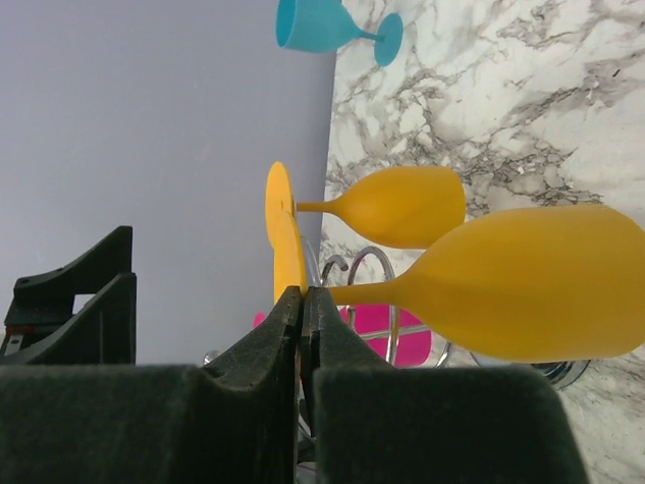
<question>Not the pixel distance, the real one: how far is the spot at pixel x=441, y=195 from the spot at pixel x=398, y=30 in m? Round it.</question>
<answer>0.35</answer>
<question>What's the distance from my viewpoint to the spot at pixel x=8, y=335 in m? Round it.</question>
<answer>0.34</answer>
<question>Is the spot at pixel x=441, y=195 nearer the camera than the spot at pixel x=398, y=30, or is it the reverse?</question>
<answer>spot at pixel x=441, y=195</answer>
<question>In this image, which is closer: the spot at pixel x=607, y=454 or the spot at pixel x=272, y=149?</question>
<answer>spot at pixel x=607, y=454</answer>
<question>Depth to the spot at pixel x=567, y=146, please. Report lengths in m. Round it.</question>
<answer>0.35</answer>
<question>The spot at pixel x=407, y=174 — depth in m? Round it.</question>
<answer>0.36</answer>
